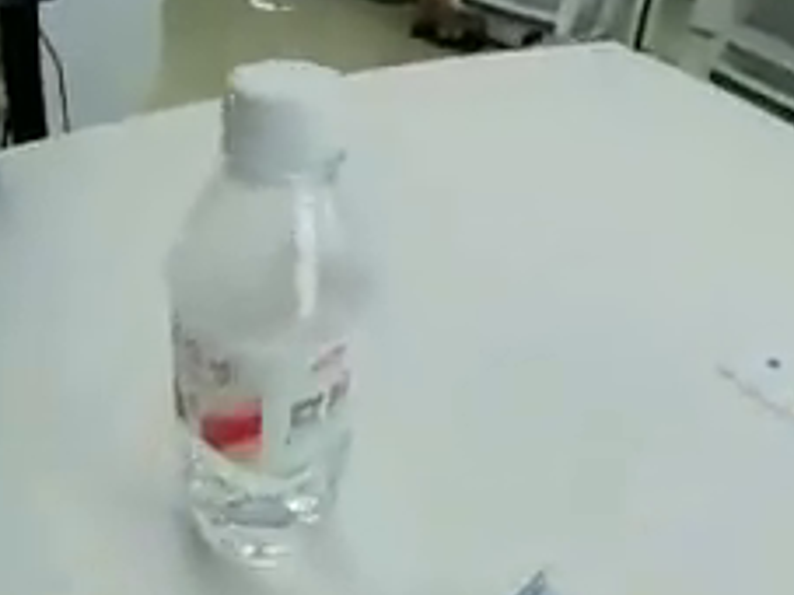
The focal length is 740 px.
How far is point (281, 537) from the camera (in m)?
0.257
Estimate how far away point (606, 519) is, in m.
0.292
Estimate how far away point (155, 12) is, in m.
1.912
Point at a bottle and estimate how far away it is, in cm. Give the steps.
Location: (264, 271)
Edges: (173, 313), (358, 313)
Size in pixels = 358 - 173 = 185 px
Real size ≈ 5.2 cm
Depth = focal length * real size / size in pixels = 740 * 5.2 / 185 = 20.8 cm
